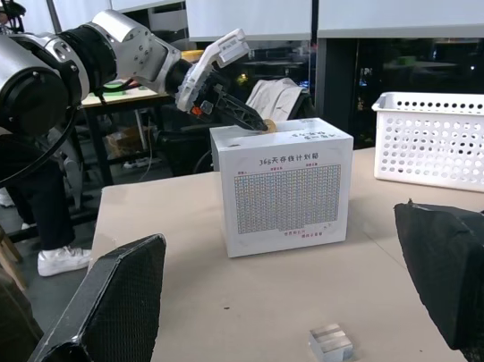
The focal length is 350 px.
Q: How wide must the gripper open to fit around the box at column 286, row 178 (cm)?
A: I'd estimate 15.3 centimeters.
Q: How far is the box at column 286, row 178 from where the picture was taken (cm)?
A: It's roughly 41.6 centimeters from the lens.
